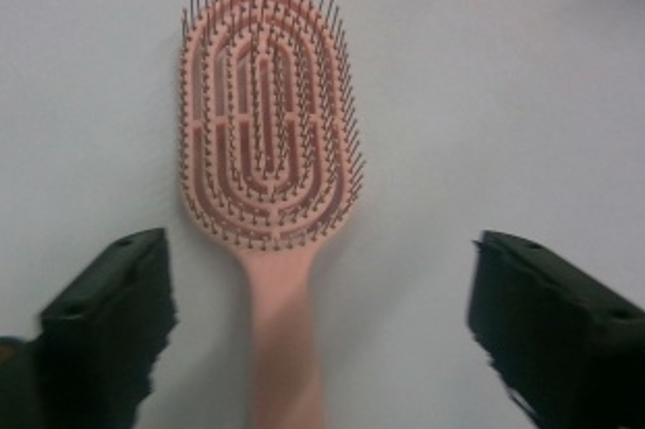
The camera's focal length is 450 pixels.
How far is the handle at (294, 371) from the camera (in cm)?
15.5
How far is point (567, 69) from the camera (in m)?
0.215
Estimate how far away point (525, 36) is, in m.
0.218
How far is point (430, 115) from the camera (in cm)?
20.5
